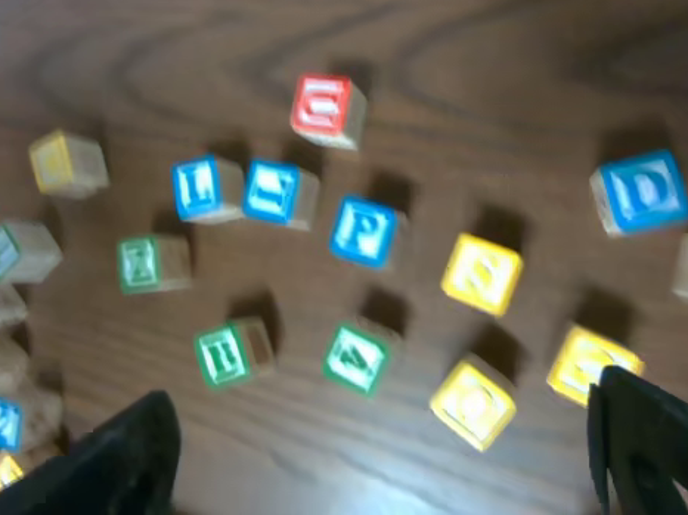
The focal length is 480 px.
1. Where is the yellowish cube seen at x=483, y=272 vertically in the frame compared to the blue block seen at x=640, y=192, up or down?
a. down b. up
a
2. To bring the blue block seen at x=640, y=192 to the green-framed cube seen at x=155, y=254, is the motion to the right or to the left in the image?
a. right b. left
b
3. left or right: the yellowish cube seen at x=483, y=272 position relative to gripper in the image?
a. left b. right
b
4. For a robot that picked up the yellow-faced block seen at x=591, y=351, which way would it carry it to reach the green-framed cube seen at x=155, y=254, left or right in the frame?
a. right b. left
b
